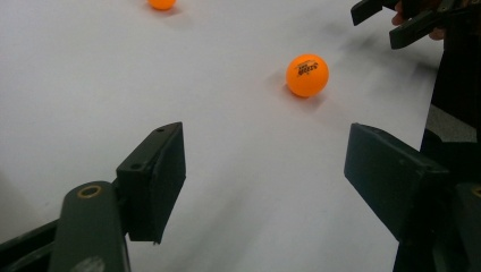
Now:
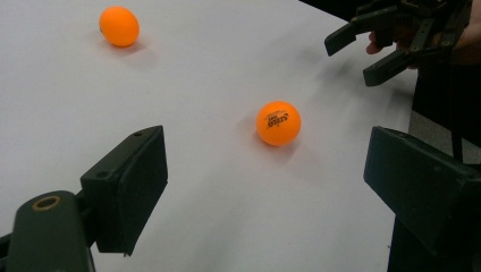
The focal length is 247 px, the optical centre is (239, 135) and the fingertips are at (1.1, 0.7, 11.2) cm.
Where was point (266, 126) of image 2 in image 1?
[297, 74]
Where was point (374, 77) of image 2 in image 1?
[401, 39]
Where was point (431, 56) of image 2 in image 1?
[460, 15]
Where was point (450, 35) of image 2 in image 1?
out of view
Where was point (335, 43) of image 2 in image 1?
[361, 12]
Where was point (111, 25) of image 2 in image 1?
out of view
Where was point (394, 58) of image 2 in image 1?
[421, 18]
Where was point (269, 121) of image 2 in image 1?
[299, 70]
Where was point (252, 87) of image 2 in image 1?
[280, 50]
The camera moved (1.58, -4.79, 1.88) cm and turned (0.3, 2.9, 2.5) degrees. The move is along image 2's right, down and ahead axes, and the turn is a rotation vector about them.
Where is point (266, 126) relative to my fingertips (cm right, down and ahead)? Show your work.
Match in image 1: (297, 74)
Lens distortion: small
Without the rotation = (297, 74) rotated by (-0.3, -2.9, -2.5) degrees = (281, 74)
Disparity in y = 74 - 126 = -52 px
Pixels from centre = 74 - 135 = -61 px
Depth = (focal length * move down - pixels from centre * move ahead) / disparity = (247 * (-4.79) - (-61) * 1.88) / (-52) = (-1183.13 - (-114.68)) / (-52) = -1068.45 / (-52) = 20.5 cm
Right of the camera = (x - centre x) * depth / focal length = (266 - 239) * 20.5 / 247 = 2.2 cm
Down from the camera = (y - centre y) * depth / focal length = (126 - 135) * 20.5 / 247 = -0.7 cm
Offset = (right, down, depth) - fingertips = (2.2, -0.7, 20.5) - (1.1, 0.7, 11.2) = (1.1, -1.4, 9.3) cm
Is that point where the fingertips would close? no
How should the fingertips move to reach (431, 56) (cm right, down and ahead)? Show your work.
Match in image 1: (460, 15)
Lens distortion: small
Without the rotation = (460, 15) rotated by (-0.3, -2.9, -2.5) degrees = (433, 13)
Disparity in y = 13 - 56 = -43 px
Pixels from centre = 13 - 135 = -122 px
Depth = (focal length * move down - pixels from centre * move ahead) / disparity = (247 * (-4.79) - (-122) * 1.88) / (-43) = (-1183.13 - (-229.36)) / (-43) = -953.77 / (-43) = 22.2 cm
Right of the camera ~ 17.6 cm
Down from the camera ~ -7.2 cm
Offset = (right, down, depth) - fingertips = (17.6, -7.2, 22.2) - (1.1, 0.7, 11.2) = (16.5, -7.9, 11.0) cm
Is that point where the fingertips would close? no
